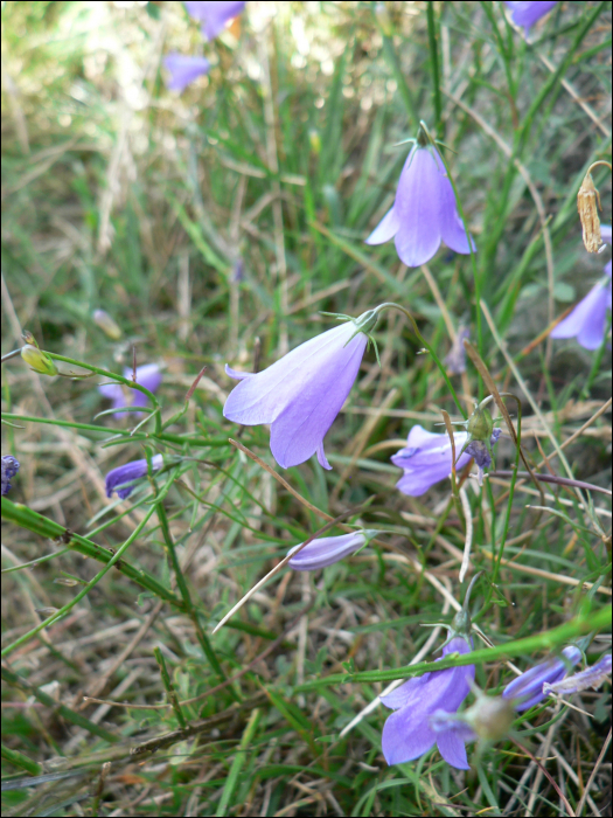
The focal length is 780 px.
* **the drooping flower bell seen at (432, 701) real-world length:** 24 mm.
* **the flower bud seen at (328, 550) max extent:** 13 mm.
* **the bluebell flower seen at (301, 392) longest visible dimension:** 21 mm.
